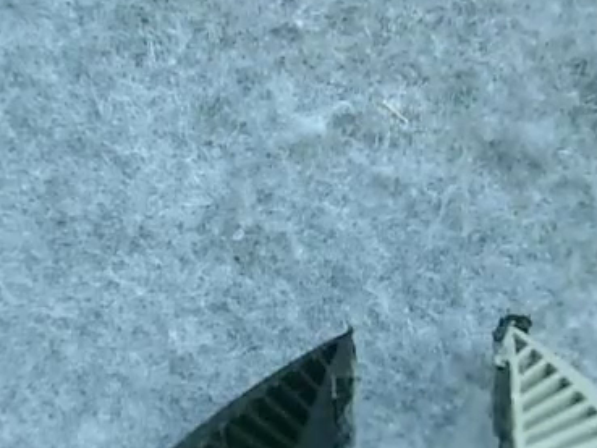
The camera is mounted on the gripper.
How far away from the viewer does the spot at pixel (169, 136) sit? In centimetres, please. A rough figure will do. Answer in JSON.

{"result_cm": 15}

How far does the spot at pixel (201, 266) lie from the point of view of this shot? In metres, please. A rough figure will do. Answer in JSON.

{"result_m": 0.14}

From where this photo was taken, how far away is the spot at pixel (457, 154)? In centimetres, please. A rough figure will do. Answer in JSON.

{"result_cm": 13}

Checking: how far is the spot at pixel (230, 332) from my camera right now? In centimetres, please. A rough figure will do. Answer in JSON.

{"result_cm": 14}

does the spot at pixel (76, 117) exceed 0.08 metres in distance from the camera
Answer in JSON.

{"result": true}

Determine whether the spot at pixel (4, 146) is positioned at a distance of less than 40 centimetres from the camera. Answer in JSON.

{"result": true}

